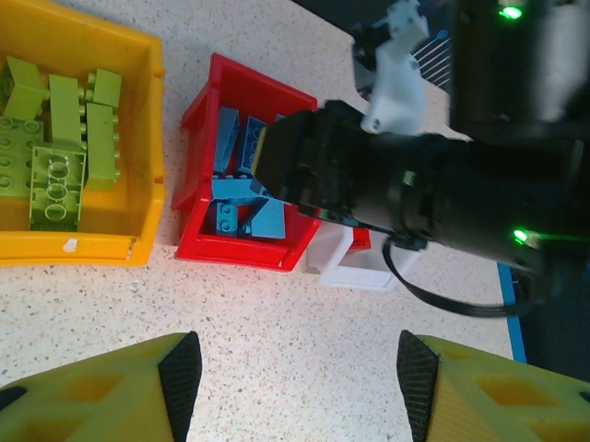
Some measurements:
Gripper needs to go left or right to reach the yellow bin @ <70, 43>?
left
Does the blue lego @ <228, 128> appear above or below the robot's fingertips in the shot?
above
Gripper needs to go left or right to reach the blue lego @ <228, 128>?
left
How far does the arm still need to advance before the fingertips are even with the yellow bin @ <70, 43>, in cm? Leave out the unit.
23.2
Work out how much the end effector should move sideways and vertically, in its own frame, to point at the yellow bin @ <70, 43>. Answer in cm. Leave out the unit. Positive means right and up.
-17.7, 7.0
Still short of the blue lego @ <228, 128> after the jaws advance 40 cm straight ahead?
no
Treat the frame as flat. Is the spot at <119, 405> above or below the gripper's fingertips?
below
